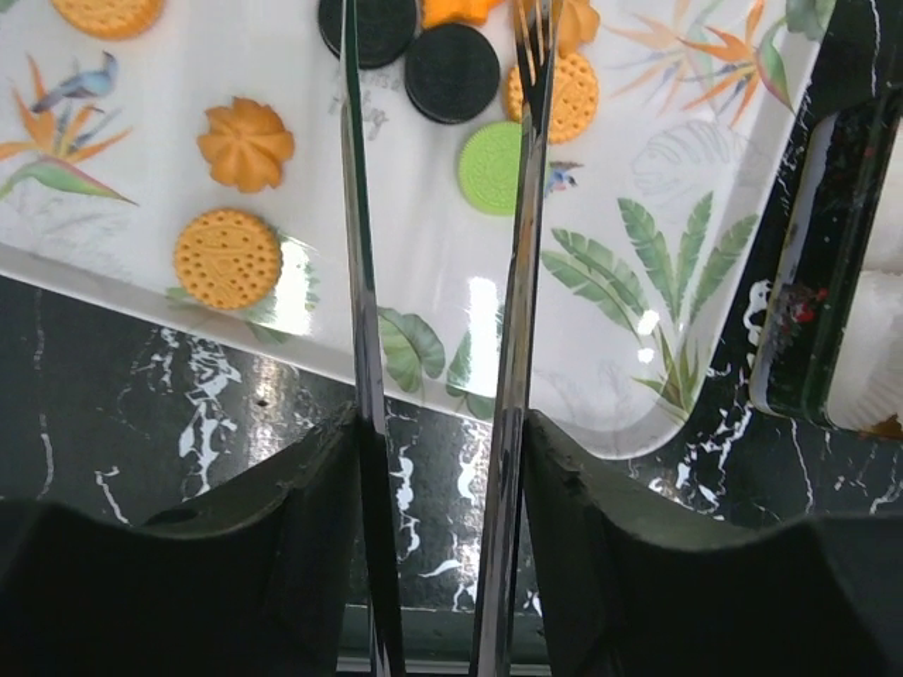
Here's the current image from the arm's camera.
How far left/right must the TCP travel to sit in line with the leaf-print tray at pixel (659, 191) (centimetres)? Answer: Right by 11.0 cm
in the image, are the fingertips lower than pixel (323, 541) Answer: No
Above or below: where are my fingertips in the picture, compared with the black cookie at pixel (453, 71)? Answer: Below
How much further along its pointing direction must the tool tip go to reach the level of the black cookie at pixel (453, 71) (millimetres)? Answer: 184 mm
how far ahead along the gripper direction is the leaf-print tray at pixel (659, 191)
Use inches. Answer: 6.6 in
